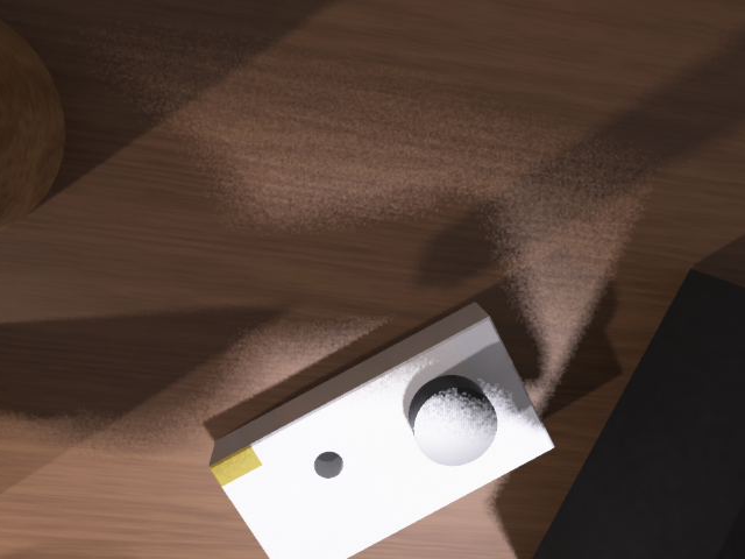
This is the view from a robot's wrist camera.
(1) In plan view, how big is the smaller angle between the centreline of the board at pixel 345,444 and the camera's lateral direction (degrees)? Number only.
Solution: 28
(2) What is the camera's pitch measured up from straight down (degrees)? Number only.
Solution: 14
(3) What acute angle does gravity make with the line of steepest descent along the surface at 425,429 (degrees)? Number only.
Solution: 90
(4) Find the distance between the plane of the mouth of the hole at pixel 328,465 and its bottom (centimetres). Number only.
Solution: 0.7
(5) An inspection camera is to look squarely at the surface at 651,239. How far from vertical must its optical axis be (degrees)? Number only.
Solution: 0
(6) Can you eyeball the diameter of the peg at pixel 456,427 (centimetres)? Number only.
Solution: 1.8
